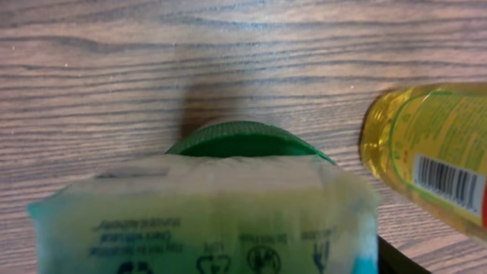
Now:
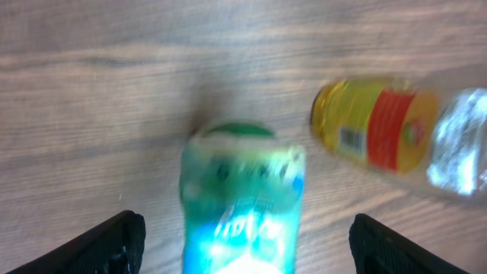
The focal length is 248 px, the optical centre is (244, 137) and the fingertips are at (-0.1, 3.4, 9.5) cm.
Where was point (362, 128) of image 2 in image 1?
[474, 172]
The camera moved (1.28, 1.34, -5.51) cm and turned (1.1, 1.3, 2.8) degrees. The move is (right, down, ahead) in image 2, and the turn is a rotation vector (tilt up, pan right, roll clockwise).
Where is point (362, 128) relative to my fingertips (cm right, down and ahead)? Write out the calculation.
Same point in image 1: (474, 172)
Lens distortion: small
With the camera's turn undone = (474, 172) rotated by (-1.1, -1.3, -2.8) degrees = (466, 165)
Shift in x = 466 − 362 = 104 px
Pixels from centre = 466 − 244 = 222 px
Depth = (focal length × move right − pixels from centre × move ahead) / shift = (248 × 1.28 − 222 × (-5.51)) / 104 = (317.44 − (-1223.22)) / 104 = 1540.66 / 104 = 14.8 cm
Right of the camera = (x − centre x) × depth / focal length = (362 − 244) × 14.8 / 248 = 7.0 cm
Down from the camera = (y − centre y) × depth / focal length = (128 − 137) × 14.8 / 248 = -0.5 cm
From the fingertips = (right, down, depth) − fingertips = (7.0, -0.5, 14.8) − (-0.1, 3.4, 9.5) = (7.1, -3.9, 5.3) cm
Between the fingers? no
